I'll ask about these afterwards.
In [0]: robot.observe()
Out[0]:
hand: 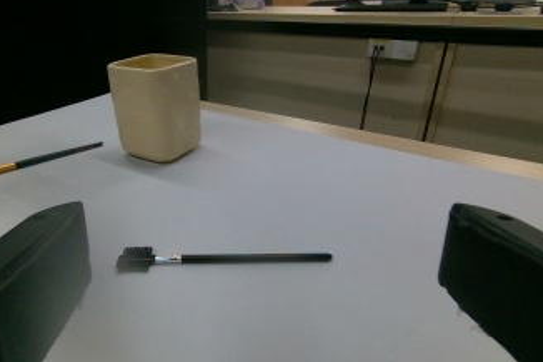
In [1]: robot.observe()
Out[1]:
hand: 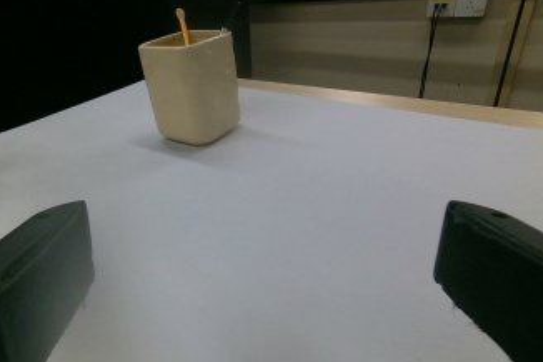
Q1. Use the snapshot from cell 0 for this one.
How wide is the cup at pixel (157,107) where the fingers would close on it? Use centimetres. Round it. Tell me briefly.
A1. 10 centimeters, roughly.

